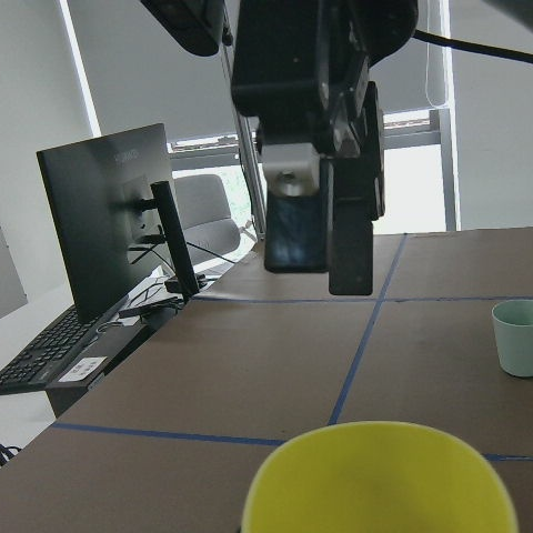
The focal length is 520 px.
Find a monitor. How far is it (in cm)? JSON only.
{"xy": [99, 178], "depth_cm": 96.6}
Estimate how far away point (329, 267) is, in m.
0.167
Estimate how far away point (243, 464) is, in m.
0.593
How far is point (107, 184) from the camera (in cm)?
98.9
